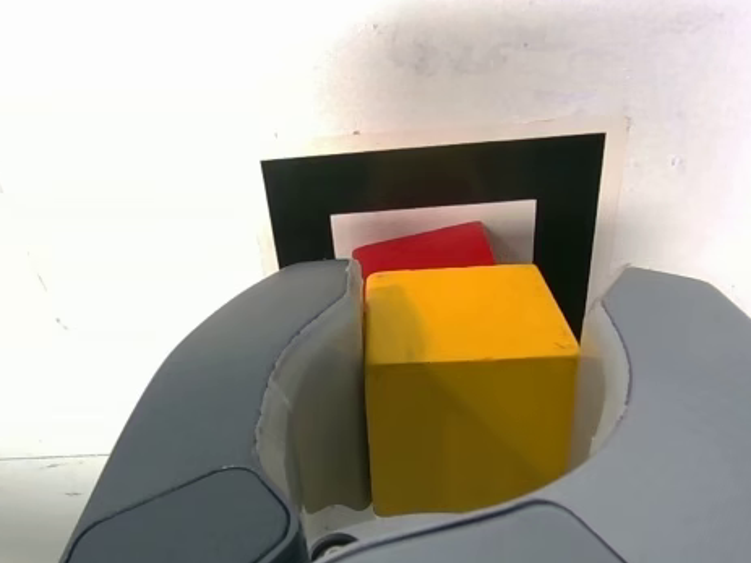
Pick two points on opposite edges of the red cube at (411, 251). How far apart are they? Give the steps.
Real span ≈ 4.0 cm
Edge pixels: (354, 258), (488, 242)
Span in the image = √((488 - 354)² + (258 - 242)²) = 135 px
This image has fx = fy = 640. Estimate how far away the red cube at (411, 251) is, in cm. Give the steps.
Distance from the camera = focal length × real span / span in the image = 640 × 4.0 / 135 = 19.0 cm
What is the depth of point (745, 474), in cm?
6.4
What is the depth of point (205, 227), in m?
0.193
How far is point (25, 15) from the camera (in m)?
0.162
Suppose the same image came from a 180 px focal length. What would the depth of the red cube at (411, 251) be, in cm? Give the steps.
Distance from the camera = focal length × real span / span in the image = 180 × 4.0 / 135 = 5.3 cm
